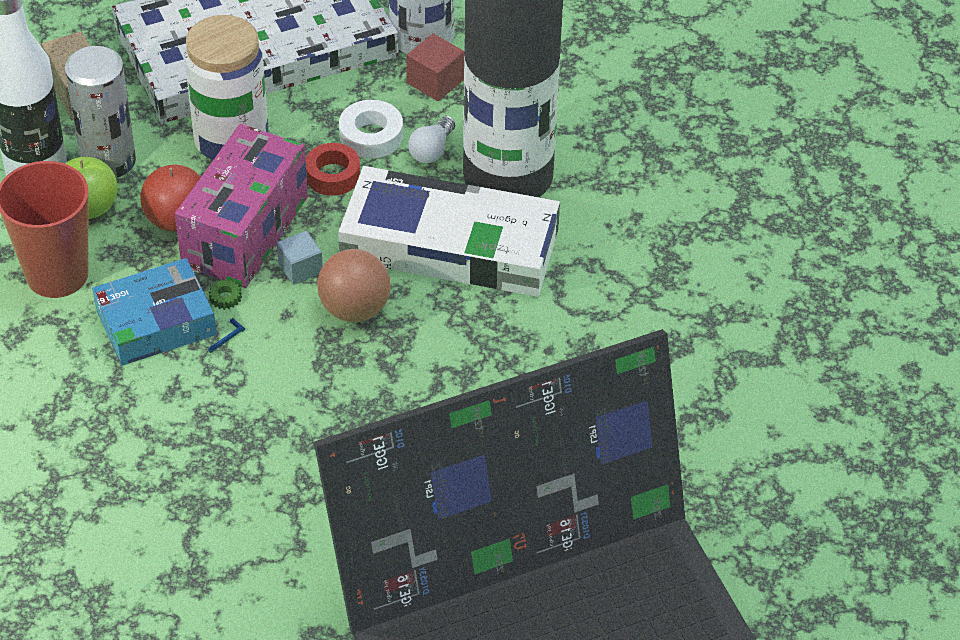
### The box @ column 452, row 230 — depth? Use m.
About 2.14 metres

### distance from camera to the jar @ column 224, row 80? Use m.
About 2.16 metres

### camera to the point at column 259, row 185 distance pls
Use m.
About 2.13 metres

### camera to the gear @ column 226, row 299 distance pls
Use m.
About 2.12 metres

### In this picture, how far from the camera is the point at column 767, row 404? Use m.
About 2.06 metres

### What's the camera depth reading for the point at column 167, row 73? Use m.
About 2.28 metres

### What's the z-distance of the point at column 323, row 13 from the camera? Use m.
About 2.34 metres

